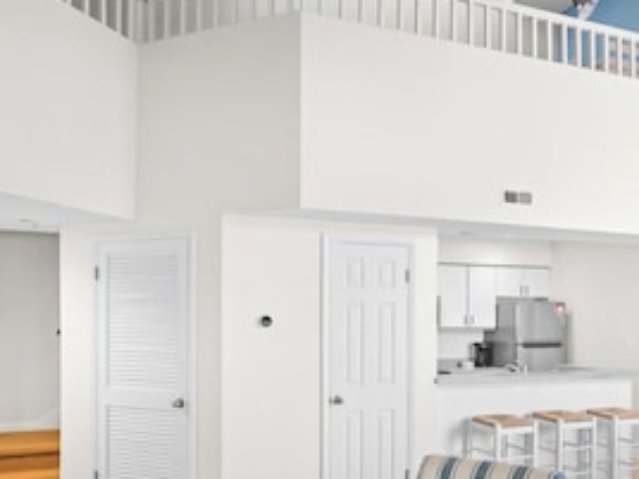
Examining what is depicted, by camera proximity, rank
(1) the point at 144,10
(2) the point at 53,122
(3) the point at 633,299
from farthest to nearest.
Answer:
(3) the point at 633,299, (1) the point at 144,10, (2) the point at 53,122

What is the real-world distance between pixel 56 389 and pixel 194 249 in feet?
10.1

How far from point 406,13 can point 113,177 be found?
2679 millimetres

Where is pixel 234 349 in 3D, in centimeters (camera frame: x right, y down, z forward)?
(-56, 75, 467)

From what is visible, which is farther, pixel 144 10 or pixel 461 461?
pixel 144 10

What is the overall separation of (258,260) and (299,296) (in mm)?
371

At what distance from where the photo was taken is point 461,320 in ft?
24.7

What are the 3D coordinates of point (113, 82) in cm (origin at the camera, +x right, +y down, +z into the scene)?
(-133, -99, 486)

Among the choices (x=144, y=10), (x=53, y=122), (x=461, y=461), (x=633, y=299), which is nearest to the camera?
(x=461, y=461)

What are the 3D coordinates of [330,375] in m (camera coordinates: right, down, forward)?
(0.08, 0.98, 4.86)

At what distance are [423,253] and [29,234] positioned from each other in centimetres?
399

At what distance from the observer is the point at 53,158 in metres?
4.32

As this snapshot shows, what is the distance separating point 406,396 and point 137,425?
1.95 meters

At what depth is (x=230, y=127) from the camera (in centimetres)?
479

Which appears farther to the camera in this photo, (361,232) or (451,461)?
(361,232)

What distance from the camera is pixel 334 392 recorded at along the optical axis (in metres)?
4.86

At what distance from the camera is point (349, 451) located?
15.9 ft

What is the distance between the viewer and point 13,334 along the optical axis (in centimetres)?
686

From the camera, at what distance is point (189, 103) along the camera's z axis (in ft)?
16.3

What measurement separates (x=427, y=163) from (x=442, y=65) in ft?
2.22

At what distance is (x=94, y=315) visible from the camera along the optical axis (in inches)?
203

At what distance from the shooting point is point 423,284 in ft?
17.1

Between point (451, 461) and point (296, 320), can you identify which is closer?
point (451, 461)
